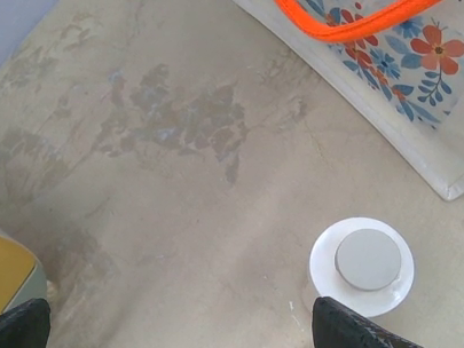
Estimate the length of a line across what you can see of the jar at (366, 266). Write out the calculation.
True size ≈ 6.8 cm
Opposite edges: (309, 259), (414, 273)
Size in the image = √((414 − 309)² + (273 − 259)²) = 106 px
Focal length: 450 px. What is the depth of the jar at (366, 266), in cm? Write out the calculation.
Distance from the camera = focal length × true size ÷ size in the image = 450 × 6.8 ÷ 106 = 28.9 cm
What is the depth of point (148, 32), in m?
0.533
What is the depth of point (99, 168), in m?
0.498
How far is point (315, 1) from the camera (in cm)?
40.9
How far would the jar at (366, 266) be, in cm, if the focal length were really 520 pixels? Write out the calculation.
Distance from the camera = focal length × true size ÷ size in the image = 520 × 6.8 ÷ 106 = 33.4 cm
